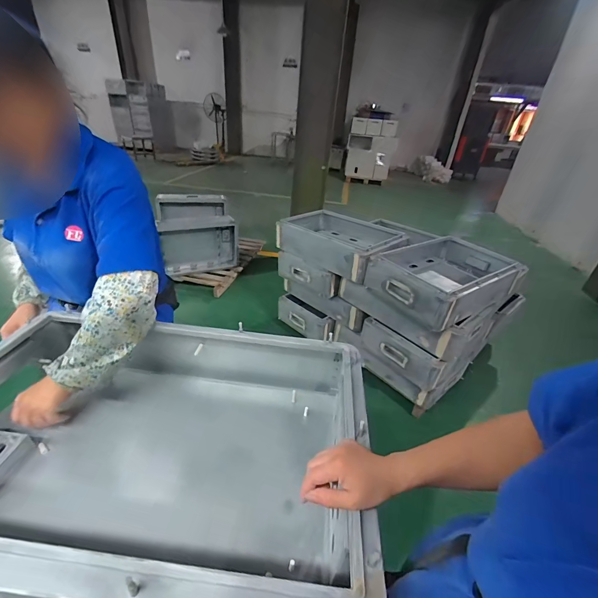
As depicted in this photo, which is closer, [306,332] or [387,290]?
[387,290]

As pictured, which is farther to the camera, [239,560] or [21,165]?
[21,165]

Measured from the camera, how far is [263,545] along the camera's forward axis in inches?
17.32

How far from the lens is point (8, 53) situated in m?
0.525

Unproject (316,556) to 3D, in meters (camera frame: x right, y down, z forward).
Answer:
(0.024, 0.359, 0.429)

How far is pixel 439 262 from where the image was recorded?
1.648 metres

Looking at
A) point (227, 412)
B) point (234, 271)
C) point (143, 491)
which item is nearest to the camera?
point (143, 491)

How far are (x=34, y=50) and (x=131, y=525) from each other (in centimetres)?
78.4

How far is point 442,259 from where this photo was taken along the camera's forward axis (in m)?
1.647

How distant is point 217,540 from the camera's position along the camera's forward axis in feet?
1.435

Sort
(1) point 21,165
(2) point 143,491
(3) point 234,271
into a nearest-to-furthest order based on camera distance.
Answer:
(2) point 143,491, (1) point 21,165, (3) point 234,271

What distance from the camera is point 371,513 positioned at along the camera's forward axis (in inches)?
13.88

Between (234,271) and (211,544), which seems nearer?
(211,544)

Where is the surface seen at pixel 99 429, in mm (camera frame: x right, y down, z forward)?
(-366, 240, 566)

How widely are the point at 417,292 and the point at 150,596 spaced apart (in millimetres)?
1126

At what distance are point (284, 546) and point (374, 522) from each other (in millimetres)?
173

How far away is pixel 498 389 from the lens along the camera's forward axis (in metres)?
1.613

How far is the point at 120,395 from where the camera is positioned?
2.090 ft

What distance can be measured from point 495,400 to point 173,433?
165.5 cm

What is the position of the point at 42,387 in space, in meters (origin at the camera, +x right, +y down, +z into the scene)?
(-0.446, 0.155, 0.537)

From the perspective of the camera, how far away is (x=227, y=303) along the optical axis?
2382mm

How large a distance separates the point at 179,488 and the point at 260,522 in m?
0.137

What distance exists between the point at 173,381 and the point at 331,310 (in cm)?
116.3
